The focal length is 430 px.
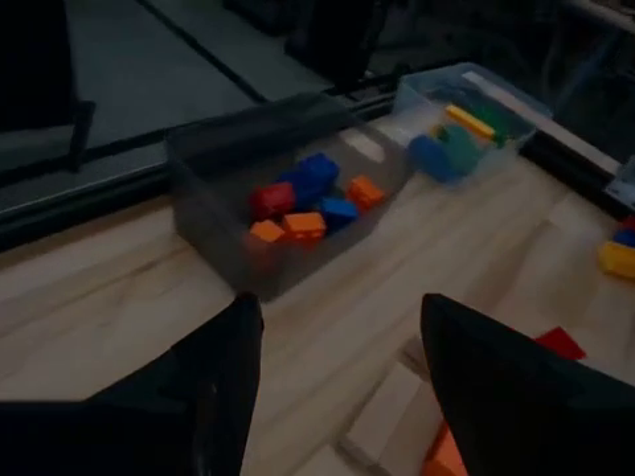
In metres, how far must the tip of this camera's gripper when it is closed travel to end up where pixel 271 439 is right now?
0.199

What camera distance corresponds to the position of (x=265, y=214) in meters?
0.373

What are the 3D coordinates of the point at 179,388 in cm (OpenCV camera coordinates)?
(-2.0, 2.1, 6.0)

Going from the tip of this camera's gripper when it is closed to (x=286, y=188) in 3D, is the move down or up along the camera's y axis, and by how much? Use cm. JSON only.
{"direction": "up", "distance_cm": 6.4}

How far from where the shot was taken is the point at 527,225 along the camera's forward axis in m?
0.523

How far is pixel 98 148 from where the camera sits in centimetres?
156.9

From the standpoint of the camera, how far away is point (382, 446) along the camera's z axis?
0.275m

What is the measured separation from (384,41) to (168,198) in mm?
3103

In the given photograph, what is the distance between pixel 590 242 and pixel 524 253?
0.119 metres

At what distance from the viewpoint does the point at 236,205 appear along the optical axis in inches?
15.68

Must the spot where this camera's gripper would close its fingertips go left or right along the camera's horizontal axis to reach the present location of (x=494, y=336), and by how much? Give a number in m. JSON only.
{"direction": "right", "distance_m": 0.026}

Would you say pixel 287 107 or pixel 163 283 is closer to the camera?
pixel 163 283

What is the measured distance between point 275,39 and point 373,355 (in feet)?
8.761

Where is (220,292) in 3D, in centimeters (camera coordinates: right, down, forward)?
(-7.7, 4.3, 33.5)

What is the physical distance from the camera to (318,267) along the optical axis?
0.377m

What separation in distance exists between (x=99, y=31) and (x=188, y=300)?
2331 mm

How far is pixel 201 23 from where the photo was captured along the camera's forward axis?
2.501 metres

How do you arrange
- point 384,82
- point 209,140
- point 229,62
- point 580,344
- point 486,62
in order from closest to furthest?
point 209,140, point 580,344, point 229,62, point 384,82, point 486,62

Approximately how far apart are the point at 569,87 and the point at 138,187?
2961mm

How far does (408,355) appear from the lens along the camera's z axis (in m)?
0.344

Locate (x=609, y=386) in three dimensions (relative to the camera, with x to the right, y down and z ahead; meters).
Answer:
(0.042, 0.021, 0.062)

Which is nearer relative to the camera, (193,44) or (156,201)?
(156,201)

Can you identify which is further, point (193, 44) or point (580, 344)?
point (193, 44)

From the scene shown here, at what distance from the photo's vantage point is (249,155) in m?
0.424

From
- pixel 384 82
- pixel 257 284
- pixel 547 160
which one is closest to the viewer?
pixel 257 284

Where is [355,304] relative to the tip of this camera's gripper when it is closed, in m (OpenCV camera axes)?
(0.025, 0.037, 0.257)

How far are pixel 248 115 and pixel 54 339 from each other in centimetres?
23.5
